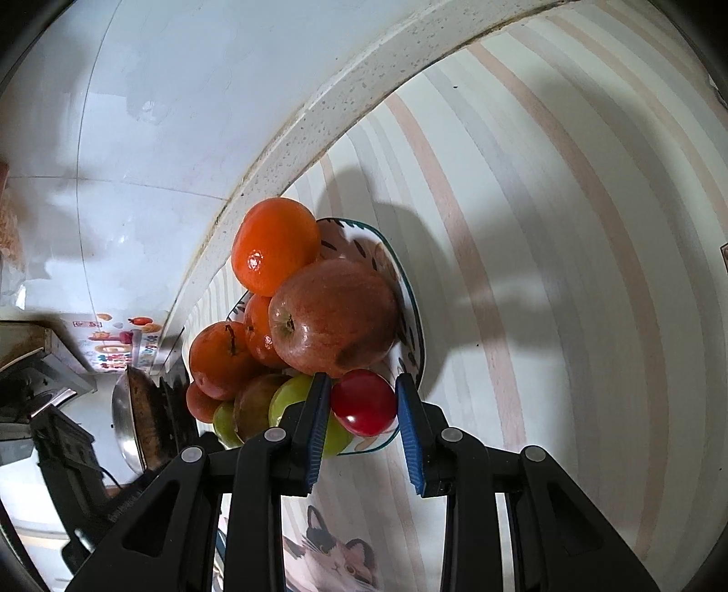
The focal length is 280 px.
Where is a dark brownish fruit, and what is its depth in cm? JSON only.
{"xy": [332, 317], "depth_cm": 12.2}
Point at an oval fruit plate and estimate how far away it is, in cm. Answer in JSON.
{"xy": [345, 239], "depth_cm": 17.0}
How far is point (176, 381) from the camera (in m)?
0.619
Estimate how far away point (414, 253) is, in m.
0.166
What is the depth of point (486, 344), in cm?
13.4
